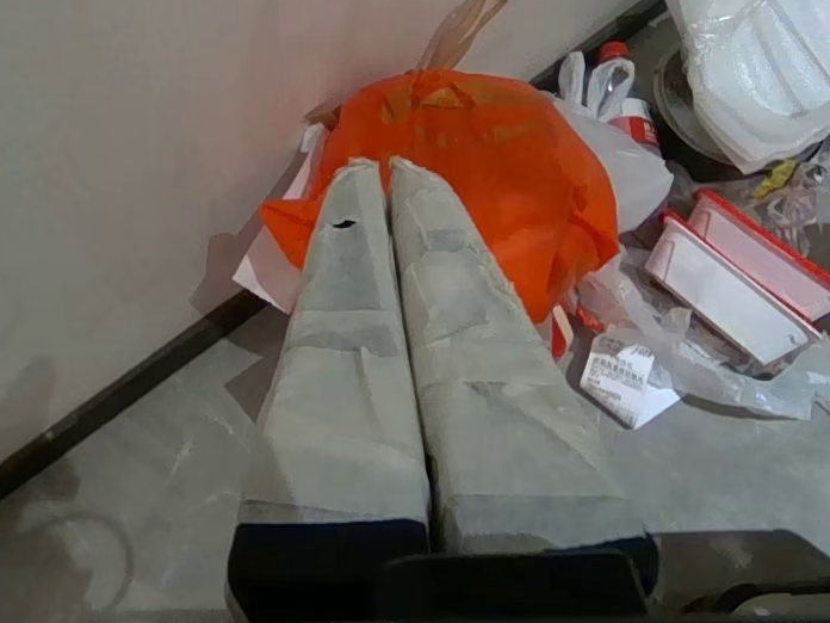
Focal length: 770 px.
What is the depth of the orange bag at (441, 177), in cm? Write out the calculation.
Actual span ≈ 20.0 cm
Opposite edges: (365, 87), (550, 306)
Apparent span = √((550 − 365)² + (306 − 87)²) = 287 px
Distance = focal length × actual span / apparent span = 770 × 20.0 / 287 = 53.7 cm
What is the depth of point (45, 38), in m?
0.376
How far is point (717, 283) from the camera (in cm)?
70.5
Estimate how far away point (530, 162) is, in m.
0.510
